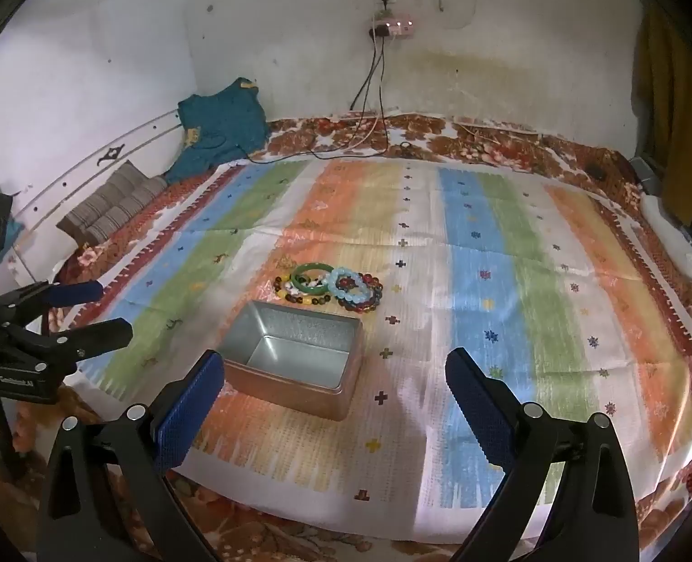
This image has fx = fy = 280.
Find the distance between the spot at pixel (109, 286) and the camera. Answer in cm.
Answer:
44.1 centimeters
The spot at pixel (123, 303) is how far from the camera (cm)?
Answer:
40.6 centimeters
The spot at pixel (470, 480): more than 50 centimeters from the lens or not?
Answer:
no
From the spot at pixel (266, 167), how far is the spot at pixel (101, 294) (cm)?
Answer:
73.7 centimeters
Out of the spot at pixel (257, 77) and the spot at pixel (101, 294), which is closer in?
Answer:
the spot at pixel (101, 294)
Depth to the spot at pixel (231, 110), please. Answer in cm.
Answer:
97.9 centimeters
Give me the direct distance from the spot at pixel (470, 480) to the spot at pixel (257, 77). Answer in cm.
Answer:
144.9 centimeters
